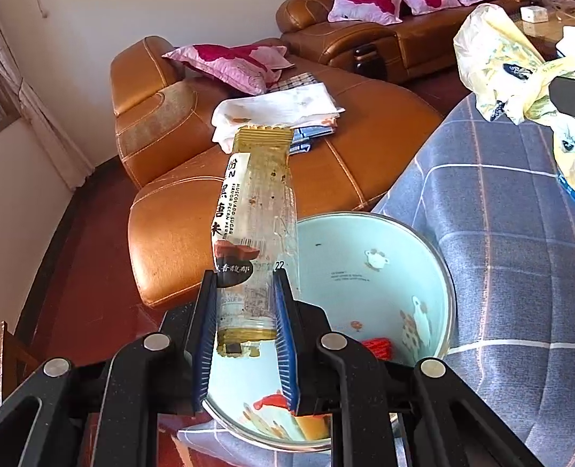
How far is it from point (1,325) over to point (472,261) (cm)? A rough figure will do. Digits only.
98
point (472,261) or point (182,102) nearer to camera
point (472,261)
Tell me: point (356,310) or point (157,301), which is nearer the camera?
point (356,310)
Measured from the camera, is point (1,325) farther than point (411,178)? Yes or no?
yes
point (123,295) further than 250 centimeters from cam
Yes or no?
no
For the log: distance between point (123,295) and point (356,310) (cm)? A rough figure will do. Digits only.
122
